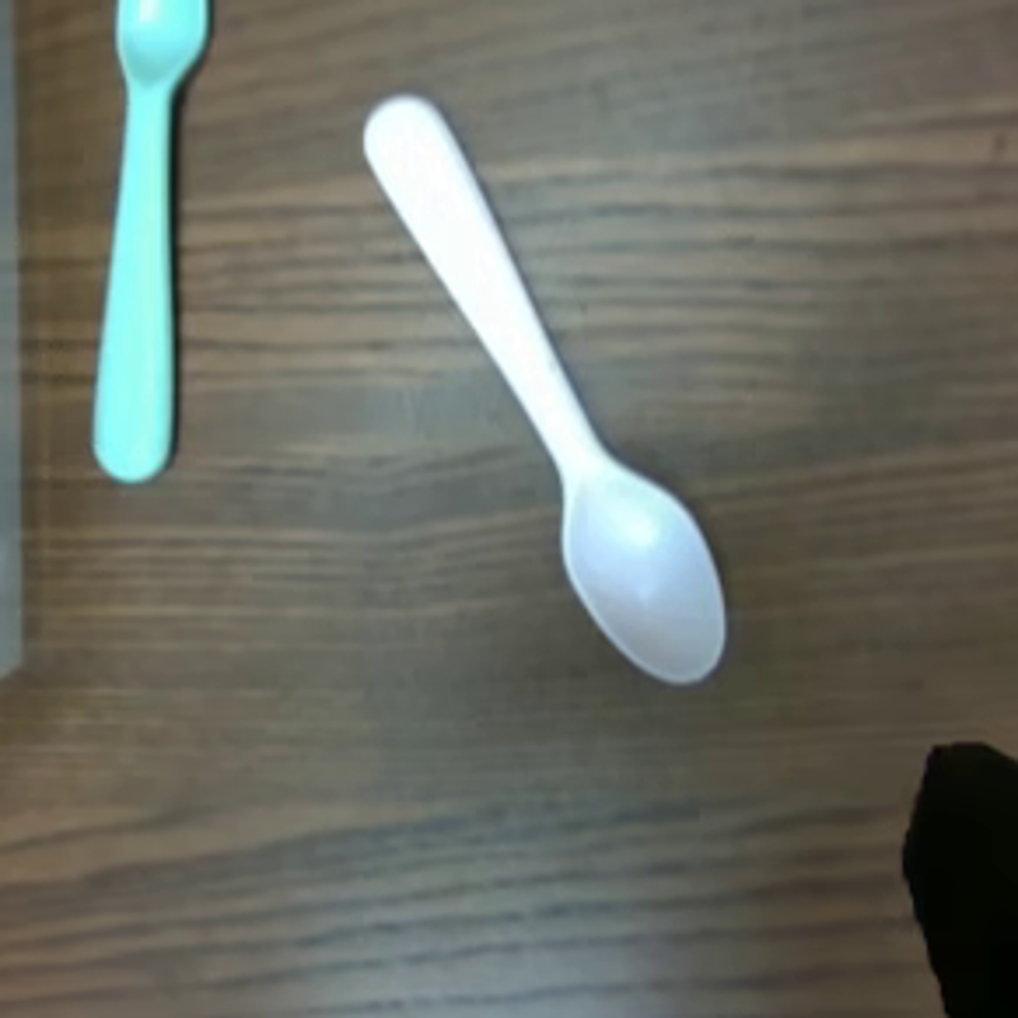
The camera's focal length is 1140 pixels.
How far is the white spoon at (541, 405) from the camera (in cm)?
28.0
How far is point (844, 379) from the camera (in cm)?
27.2
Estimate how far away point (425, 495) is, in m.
0.29
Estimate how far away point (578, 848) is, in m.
0.28
